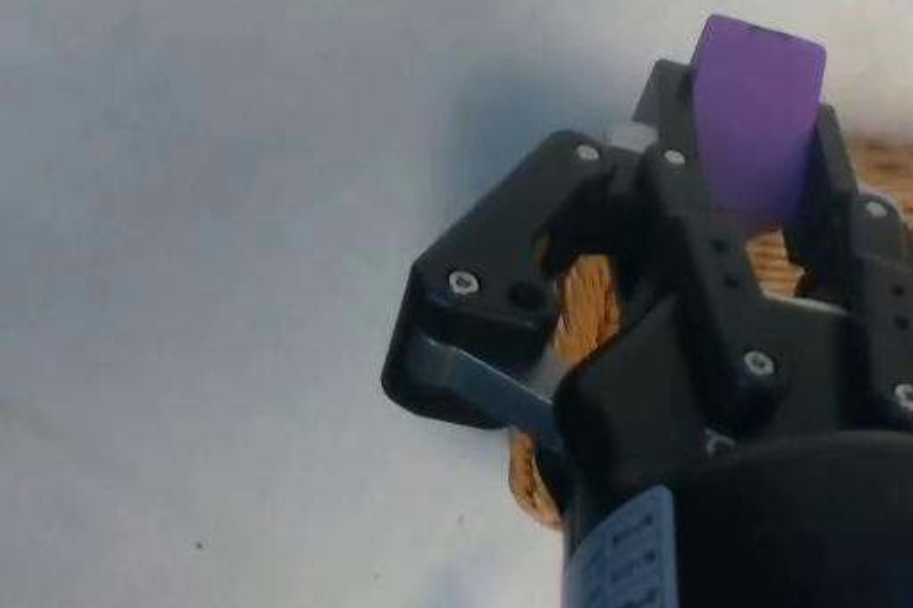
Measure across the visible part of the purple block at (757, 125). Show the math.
Physical size: about 2.4 cm
Edge pixels: (692, 111), (809, 136)
Size in pixels = sqrt((809 - 692)^2 + (136 - 111)^2) = 120 px
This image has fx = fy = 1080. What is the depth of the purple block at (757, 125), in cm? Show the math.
Depth = focal length * physical size / size in pixels = 1080 * 2.4 / 120 = 21.6 cm
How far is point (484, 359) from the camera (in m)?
0.150
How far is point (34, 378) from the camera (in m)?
0.467
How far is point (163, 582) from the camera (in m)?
0.563
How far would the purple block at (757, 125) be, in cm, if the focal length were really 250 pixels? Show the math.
Depth = focal length * physical size / size in pixels = 250 * 2.4 / 120 = 5.0 cm
